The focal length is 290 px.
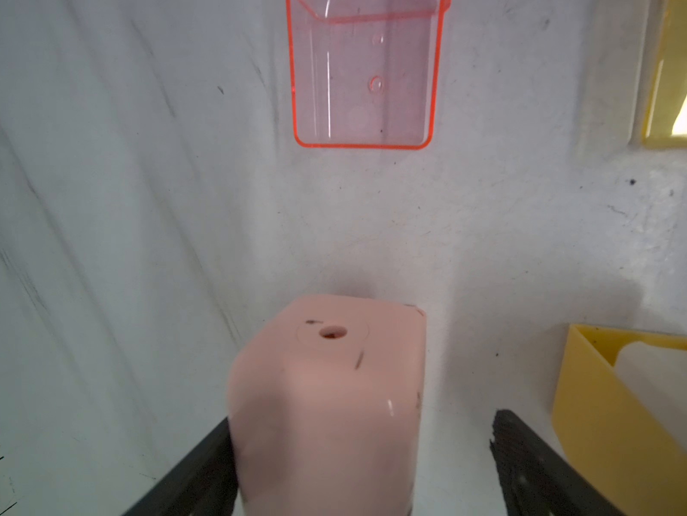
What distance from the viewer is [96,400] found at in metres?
0.209

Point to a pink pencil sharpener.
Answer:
[329, 384]

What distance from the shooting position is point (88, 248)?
0.177 meters

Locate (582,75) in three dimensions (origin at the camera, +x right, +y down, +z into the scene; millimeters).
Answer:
(85, -61, 99)

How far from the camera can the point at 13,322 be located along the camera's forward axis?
0.692 feet

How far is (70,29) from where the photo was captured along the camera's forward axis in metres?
0.147

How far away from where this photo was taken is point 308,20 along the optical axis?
118mm

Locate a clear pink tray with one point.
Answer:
(362, 76)

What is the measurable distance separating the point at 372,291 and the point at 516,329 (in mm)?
66

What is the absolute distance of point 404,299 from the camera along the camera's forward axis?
0.135 meters

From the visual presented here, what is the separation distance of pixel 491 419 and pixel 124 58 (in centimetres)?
24.1

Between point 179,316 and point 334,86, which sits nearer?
point 334,86

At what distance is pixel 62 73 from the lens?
0.503 feet

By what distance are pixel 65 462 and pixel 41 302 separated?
130 mm

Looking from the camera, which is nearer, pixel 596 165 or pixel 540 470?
pixel 540 470

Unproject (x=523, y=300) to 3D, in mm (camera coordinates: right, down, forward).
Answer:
(78, 17, 122)

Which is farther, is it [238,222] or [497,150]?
[238,222]

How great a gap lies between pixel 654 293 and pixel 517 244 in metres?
0.054

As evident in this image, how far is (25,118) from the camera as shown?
0.166 metres
